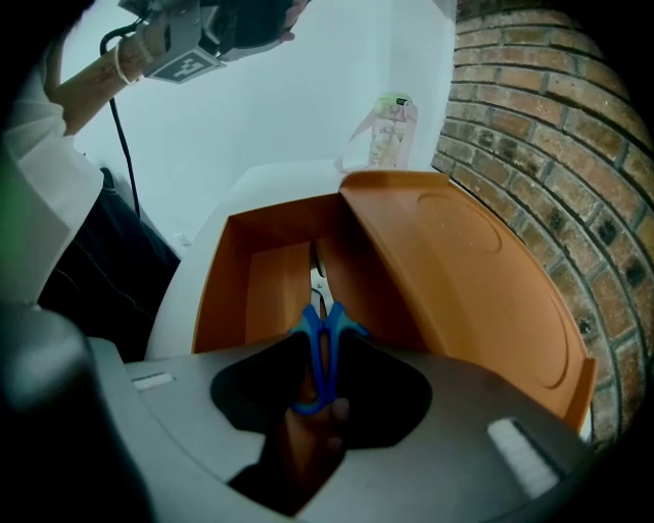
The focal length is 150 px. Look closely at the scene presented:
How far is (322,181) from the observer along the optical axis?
0.311 meters

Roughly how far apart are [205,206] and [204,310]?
64.0 cm

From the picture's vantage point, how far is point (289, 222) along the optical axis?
0.505ft

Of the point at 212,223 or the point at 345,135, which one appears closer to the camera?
the point at 212,223

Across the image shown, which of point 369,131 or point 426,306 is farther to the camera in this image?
point 369,131

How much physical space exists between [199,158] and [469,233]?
0.678 metres

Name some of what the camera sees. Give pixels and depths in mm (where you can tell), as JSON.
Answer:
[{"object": "brick wall", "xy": [531, 113]}, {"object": "orange box", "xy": [220, 281], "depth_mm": 99}]

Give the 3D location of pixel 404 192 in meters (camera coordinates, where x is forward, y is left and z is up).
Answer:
(0.132, -0.074, 0.063)

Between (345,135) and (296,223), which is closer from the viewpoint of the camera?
(296,223)

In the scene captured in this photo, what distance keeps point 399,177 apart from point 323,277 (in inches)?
4.94

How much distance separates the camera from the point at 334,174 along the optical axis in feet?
1.121

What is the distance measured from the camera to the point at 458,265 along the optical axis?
0.077 meters

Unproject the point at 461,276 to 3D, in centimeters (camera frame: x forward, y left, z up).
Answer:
(7.2, -7.8, -1.0)

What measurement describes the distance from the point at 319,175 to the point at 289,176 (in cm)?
7.1

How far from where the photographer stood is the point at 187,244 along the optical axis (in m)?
0.618

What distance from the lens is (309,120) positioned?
34.4cm

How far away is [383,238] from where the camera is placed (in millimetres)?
93

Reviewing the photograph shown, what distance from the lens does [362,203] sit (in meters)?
0.120
